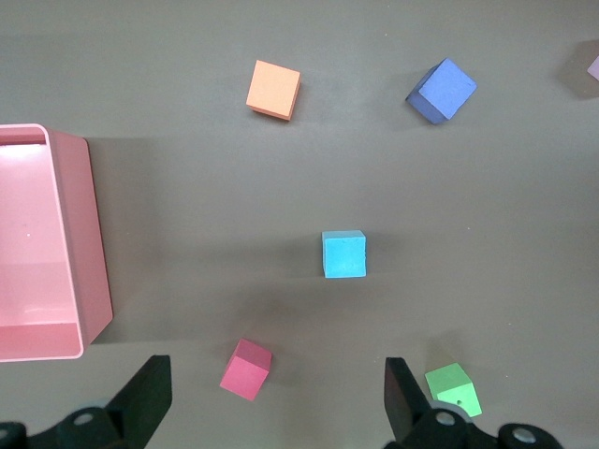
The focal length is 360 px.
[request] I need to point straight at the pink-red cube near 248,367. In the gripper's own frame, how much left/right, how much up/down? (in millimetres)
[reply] left by 74 millimetres, down by 185 millimetres
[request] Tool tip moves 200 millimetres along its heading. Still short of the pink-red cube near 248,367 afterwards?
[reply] yep
